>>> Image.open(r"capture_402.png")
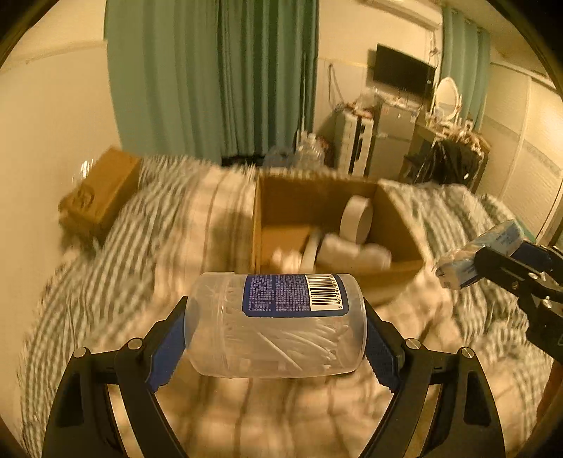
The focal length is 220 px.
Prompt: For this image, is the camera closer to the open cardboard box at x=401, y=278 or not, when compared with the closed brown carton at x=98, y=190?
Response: Yes.

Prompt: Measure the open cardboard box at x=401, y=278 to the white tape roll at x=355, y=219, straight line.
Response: Estimated: 4.8 inches.

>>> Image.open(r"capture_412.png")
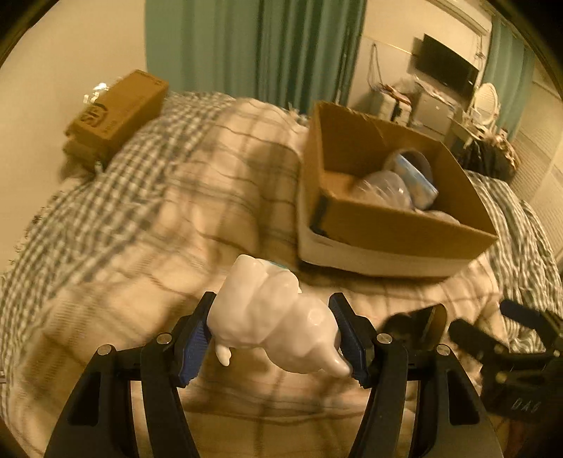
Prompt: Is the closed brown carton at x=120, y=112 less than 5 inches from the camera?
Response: No.

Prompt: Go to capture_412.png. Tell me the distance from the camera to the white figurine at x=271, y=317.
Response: Depth: 3.3 inches.

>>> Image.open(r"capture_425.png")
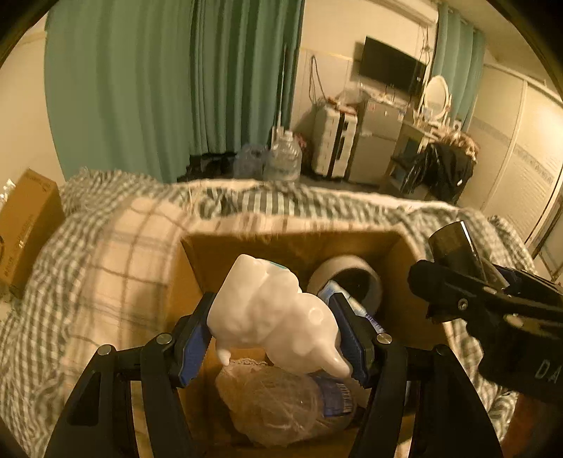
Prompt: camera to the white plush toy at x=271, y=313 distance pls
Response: The white plush toy at x=271, y=313 sits about 3.3 inches away.

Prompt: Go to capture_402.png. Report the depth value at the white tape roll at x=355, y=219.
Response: About 12.6 inches from the camera.

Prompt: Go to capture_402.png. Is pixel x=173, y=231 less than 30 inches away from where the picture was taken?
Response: Yes.

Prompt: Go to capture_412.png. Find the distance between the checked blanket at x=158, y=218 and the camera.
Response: Maybe 6.8 inches.

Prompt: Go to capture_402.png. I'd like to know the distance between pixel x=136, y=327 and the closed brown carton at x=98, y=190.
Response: Straight line: 12.4 inches.

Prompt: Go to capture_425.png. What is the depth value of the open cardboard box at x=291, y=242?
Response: About 7.4 inches from the camera.

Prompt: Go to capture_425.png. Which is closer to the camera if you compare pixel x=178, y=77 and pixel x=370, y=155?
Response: Closer: pixel x=178, y=77

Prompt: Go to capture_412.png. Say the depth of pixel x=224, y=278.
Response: Depth: 6.6 inches.

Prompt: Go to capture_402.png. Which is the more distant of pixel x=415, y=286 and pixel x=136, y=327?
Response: Pixel x=415, y=286 is the more distant one.

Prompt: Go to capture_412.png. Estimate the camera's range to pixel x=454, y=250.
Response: The camera is 6.0 inches from pixel x=454, y=250.

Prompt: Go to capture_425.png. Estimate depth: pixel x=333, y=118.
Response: Roughly 55.8 inches from the viewpoint.

